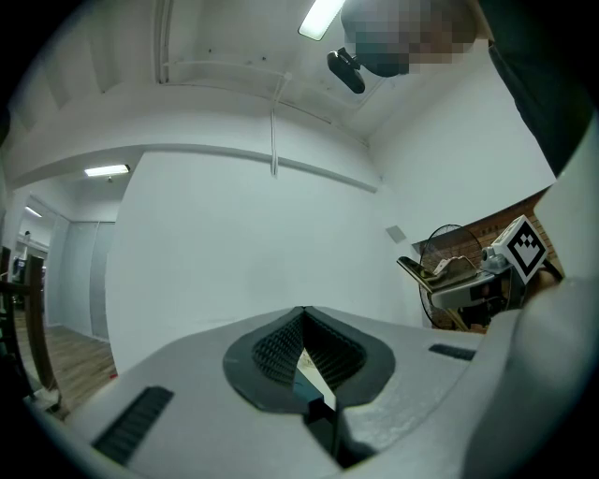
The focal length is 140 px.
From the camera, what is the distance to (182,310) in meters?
0.538

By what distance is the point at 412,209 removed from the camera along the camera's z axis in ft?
4.245

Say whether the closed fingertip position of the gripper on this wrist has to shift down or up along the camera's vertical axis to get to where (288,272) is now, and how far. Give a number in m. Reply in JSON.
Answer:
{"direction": "down", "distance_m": 0.157}

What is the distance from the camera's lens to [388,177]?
1.534 m

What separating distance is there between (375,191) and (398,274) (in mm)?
1006

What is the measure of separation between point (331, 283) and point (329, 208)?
0.606 meters

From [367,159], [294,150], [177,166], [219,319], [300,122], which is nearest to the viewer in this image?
[219,319]

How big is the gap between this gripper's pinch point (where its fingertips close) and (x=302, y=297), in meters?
0.786

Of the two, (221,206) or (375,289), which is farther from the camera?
(375,289)

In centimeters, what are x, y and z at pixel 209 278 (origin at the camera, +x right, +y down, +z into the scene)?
(-47.7, 20.9, 64.6)

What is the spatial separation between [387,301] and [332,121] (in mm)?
2226

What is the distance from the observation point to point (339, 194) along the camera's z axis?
4.109 feet

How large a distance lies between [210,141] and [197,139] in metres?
0.094

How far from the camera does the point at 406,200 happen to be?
4.422ft

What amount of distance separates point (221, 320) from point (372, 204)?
1.700 meters

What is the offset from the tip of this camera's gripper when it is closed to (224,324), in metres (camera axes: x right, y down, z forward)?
(-0.402, 0.391, 0.499)

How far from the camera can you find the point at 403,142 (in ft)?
4.340

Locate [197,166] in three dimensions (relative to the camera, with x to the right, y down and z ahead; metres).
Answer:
(-0.697, -0.486, 0.762)

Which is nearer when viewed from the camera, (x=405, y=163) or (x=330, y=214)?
(x=330, y=214)

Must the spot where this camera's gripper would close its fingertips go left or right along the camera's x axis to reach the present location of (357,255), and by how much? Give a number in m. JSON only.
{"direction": "right", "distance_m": 0.472}

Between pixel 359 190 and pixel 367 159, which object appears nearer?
pixel 359 190

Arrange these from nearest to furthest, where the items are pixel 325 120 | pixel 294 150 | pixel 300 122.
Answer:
pixel 294 150, pixel 300 122, pixel 325 120

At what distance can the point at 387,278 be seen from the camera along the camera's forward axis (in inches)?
48.64

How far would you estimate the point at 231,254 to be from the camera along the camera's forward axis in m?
0.731

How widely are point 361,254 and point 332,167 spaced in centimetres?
85.0

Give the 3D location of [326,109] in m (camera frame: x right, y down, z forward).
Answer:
(0.351, -1.779, 1.537)

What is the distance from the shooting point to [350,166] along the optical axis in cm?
140.0
